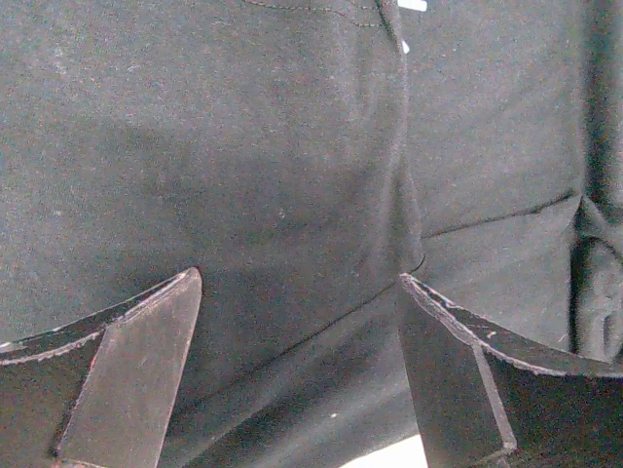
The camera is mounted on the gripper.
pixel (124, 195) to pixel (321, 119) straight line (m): 0.083
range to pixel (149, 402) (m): 0.106
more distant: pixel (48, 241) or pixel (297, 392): pixel (297, 392)
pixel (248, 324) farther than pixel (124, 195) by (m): 0.029
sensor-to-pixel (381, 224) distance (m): 0.181
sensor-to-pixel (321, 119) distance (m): 0.159
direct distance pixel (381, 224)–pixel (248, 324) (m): 0.076
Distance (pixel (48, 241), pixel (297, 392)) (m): 0.123
